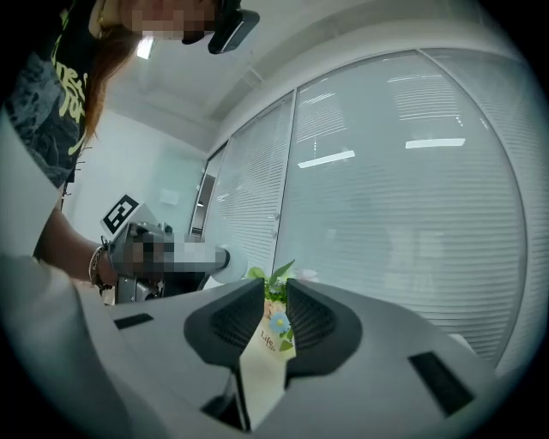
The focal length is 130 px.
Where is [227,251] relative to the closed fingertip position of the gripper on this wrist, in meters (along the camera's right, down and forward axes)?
(-0.048, -0.013, 0.036)

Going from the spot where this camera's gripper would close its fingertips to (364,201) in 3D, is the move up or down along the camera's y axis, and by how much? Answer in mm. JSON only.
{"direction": "up", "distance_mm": 110}

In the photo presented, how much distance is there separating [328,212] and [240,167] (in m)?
0.95

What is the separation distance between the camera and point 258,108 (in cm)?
125.6

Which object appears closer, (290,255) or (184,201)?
(290,255)

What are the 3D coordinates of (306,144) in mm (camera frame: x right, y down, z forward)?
(180, -419, 673)

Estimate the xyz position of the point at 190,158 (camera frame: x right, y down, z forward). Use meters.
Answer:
(-1.556, -1.094, 2.017)

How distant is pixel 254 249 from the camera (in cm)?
73.5

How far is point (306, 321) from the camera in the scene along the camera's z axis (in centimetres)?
7.5

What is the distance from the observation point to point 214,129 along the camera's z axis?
92.95 inches

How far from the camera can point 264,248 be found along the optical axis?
0.68m

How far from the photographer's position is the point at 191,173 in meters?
2.04

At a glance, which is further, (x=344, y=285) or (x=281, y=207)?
(x=281, y=207)

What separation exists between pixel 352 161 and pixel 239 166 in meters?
0.99

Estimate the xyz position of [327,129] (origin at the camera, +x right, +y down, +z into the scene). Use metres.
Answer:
(0.285, -0.485, 0.600)

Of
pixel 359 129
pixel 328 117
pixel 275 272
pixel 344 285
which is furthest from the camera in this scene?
pixel 328 117

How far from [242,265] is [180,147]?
2735 millimetres

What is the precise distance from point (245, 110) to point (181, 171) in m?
1.47

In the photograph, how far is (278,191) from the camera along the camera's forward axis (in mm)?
722

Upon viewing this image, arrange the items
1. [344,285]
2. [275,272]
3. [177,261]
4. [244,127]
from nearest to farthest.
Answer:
[177,261] < [275,272] < [344,285] < [244,127]

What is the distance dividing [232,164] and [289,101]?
2.744 feet

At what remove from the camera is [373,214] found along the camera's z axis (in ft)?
1.28

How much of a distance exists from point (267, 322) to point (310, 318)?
0.722ft

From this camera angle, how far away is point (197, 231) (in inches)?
82.85

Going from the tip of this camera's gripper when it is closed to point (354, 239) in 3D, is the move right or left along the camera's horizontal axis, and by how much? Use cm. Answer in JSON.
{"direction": "right", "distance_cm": 29.2}

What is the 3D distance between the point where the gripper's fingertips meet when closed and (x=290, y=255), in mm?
489

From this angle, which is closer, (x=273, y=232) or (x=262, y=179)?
(x=273, y=232)
